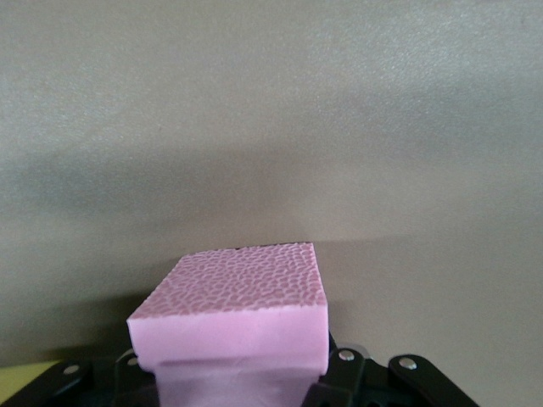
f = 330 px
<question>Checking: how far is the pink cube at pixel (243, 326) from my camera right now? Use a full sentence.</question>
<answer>The pink cube at pixel (243, 326) appears at a camera distance of 94 mm.</answer>
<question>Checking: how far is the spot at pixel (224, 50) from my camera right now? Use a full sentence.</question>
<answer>The spot at pixel (224, 50) appears at a camera distance of 135 mm.</answer>
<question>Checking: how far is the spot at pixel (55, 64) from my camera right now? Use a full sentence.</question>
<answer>The spot at pixel (55, 64) appears at a camera distance of 135 mm.</answer>
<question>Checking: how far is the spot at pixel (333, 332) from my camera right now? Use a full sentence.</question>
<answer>The spot at pixel (333, 332) appears at a camera distance of 167 mm.</answer>
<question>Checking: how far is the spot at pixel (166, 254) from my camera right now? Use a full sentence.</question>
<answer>The spot at pixel (166, 254) appears at a camera distance of 156 mm.</answer>
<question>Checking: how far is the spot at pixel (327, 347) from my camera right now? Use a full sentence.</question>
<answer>The spot at pixel (327, 347) appears at a camera distance of 97 mm.</answer>
